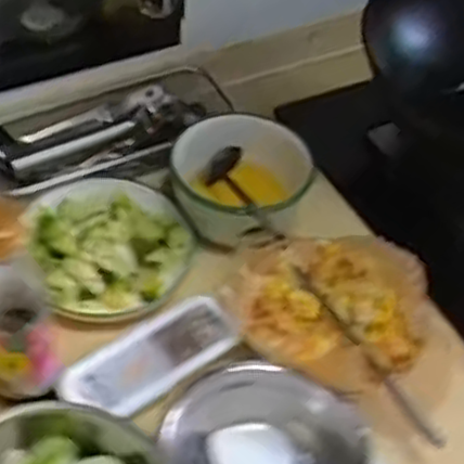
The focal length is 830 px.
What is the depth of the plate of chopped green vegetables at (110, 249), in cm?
83.8
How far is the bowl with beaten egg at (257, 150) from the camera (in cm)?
87.0
